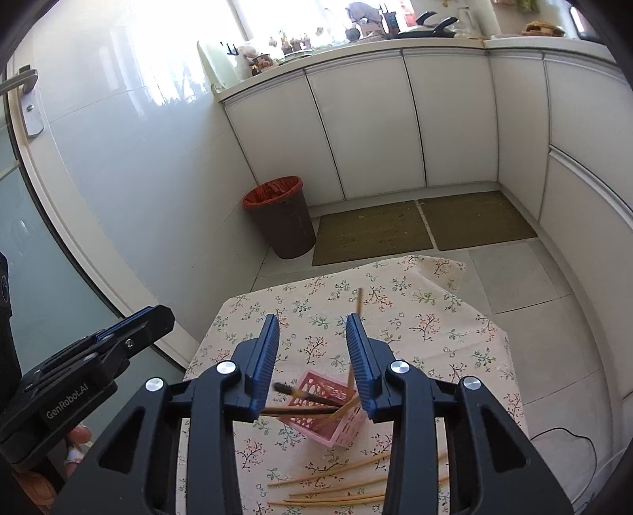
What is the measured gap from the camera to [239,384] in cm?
7.7

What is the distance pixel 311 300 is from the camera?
1.623 feet

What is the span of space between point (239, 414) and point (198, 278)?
2.402 ft

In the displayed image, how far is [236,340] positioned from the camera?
48.2 cm

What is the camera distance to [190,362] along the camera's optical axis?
1.592ft

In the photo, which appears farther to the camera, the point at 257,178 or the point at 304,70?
the point at 257,178

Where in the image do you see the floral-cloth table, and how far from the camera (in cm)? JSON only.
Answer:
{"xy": [435, 329], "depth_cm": 36.7}

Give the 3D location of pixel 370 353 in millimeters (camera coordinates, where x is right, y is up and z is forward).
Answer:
(24, -37, 93)

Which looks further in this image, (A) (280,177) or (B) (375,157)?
(A) (280,177)

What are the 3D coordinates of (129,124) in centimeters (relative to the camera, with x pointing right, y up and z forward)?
(-50.8, 38.1, 45.2)

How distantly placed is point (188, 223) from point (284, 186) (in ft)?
1.653

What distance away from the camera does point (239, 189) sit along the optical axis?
3.303 feet

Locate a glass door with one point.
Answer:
[40,253]

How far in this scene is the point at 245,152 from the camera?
104.6cm

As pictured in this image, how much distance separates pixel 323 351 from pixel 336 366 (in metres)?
0.039

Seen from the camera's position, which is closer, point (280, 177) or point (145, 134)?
point (145, 134)

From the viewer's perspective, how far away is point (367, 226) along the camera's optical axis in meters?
1.082

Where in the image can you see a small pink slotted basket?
[336,426]

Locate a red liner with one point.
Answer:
[273,192]

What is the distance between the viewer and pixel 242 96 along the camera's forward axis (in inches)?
33.58

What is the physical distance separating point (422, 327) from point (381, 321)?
7.5cm
